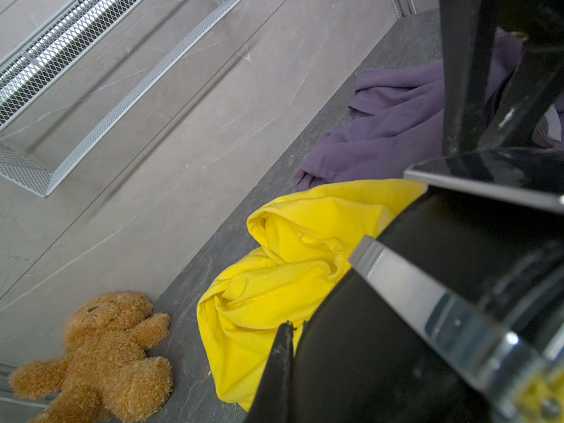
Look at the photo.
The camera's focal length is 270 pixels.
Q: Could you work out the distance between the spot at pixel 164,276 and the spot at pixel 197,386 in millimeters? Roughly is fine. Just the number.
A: 282
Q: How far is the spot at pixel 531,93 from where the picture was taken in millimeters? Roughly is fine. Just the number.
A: 89
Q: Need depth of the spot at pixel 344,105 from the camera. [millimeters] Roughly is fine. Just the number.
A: 602
